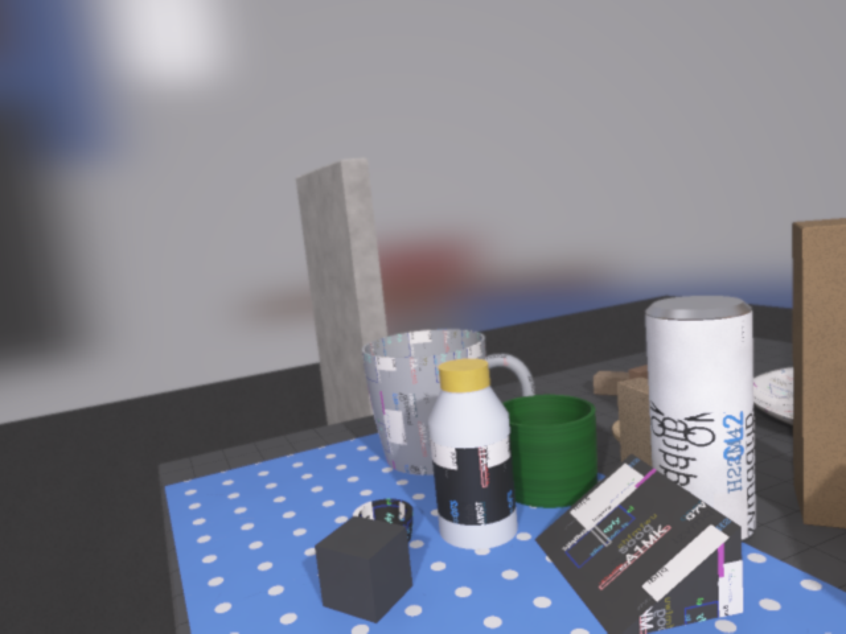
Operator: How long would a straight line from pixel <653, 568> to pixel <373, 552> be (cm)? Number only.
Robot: 13.5
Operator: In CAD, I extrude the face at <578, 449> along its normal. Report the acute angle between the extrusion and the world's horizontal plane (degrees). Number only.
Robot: 1
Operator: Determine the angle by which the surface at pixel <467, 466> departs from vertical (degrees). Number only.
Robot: 0
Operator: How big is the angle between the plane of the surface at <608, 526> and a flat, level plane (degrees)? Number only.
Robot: 34
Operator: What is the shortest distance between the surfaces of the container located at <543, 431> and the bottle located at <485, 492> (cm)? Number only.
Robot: 1.6
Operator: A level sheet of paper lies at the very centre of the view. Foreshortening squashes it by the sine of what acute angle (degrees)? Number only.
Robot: 10
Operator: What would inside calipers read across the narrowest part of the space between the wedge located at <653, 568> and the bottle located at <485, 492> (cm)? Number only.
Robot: 1.2
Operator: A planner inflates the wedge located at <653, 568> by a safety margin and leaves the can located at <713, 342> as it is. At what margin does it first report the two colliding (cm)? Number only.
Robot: 0.5
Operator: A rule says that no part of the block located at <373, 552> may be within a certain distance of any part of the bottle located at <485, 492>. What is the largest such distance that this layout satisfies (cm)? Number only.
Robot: 4.5
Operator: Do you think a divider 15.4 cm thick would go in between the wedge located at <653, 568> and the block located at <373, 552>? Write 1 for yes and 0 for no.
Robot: 0
